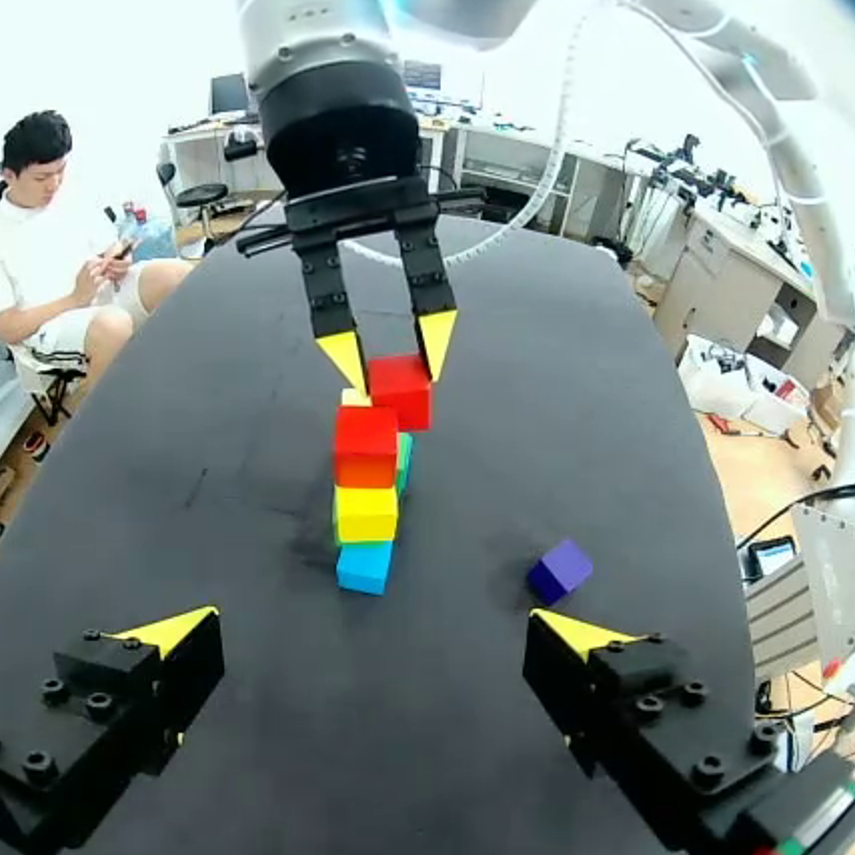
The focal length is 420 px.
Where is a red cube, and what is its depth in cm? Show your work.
Location: (399, 377)
Edges: (400, 357), (400, 429)
Apparent size = 429 - 357 = 72 px
True size ≈ 3.9 cm
Distance = focal length * true size / apparent size = 420 * 3.9 / 72 = 22.8 cm
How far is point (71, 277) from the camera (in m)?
0.950
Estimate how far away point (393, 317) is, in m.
0.465
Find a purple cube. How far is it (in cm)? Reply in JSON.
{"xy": [559, 573], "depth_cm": 25.4}
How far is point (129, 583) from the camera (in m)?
0.267
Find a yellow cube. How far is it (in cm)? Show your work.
Location: (363, 511)
Edges: (335, 514), (397, 514)
Apparent size = 397 - 335 = 62 px
True size ≈ 3.2 cm
Distance = focal length * true size / apparent size = 420 * 3.2 / 62 = 21.7 cm
